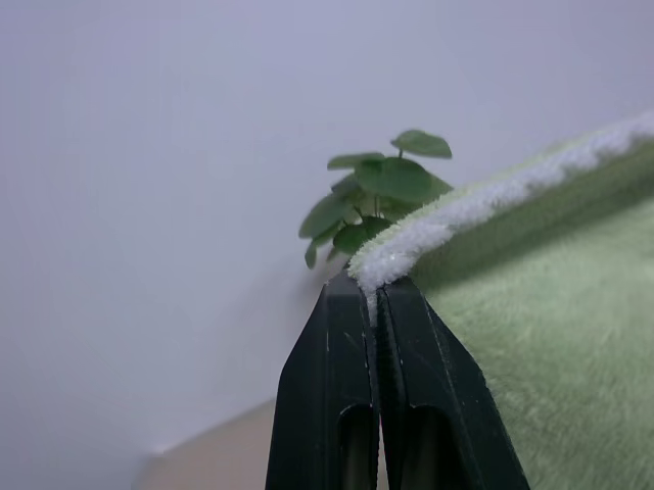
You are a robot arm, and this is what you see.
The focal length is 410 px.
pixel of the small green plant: (x=373, y=197)
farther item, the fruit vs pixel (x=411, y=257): not in this picture
